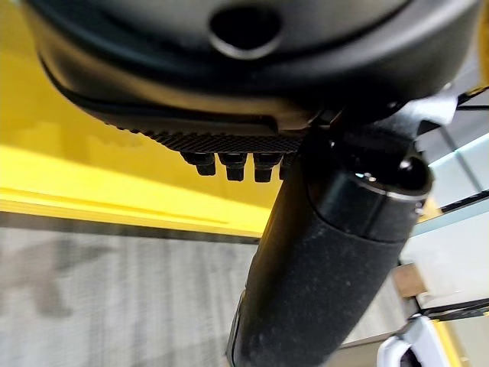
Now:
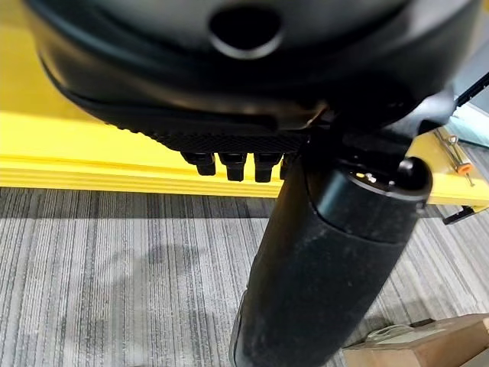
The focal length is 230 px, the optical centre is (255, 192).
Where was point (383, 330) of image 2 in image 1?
hidden
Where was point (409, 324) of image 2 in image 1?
hidden
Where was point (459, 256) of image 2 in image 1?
hidden
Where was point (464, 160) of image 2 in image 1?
hidden
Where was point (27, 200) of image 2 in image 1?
out of view
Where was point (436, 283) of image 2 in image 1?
hidden
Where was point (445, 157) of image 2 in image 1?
hidden
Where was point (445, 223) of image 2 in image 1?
hidden
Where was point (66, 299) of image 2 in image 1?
out of view
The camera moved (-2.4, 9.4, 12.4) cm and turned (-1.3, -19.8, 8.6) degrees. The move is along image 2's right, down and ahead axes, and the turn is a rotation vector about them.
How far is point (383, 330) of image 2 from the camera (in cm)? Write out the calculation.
In image 1: hidden, so can't triangulate
Depth ≈ 54.9 cm
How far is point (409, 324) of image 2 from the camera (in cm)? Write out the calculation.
In image 1: hidden, so can't triangulate
Depth ≈ 59.9 cm
